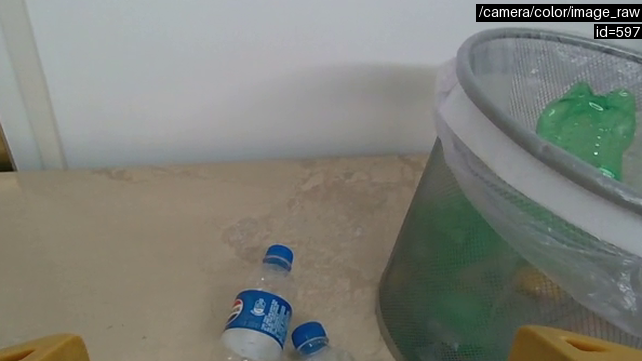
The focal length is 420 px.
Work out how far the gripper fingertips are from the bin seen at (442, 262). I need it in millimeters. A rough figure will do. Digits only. 280
